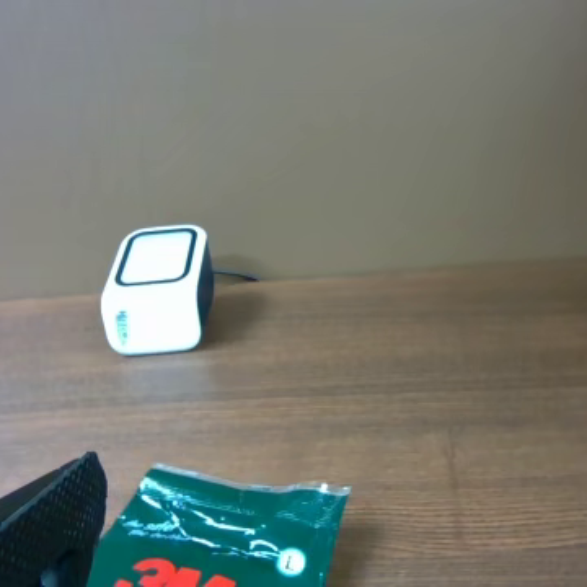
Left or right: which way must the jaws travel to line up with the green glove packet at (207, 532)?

left

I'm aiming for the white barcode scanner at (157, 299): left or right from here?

left

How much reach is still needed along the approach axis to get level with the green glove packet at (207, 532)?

0.136 m

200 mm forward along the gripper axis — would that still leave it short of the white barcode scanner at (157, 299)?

yep

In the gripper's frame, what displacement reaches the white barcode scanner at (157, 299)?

left 0.191 m / down 0.138 m / forward 0.369 m

